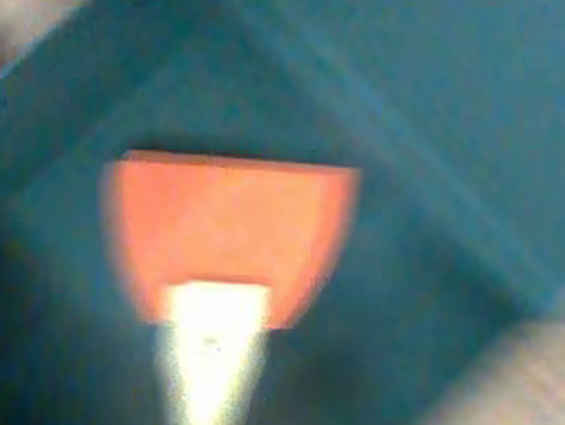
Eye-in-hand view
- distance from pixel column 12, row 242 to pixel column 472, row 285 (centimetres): 20.7
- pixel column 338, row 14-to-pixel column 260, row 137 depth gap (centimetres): 6.9
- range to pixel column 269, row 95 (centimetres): 34.3
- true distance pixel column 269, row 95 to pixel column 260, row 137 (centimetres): 2.0
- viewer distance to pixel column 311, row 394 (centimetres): 31.8
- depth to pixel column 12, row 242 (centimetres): 34.1
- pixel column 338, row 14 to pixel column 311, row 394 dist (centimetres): 16.0
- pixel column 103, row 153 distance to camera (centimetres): 34.5
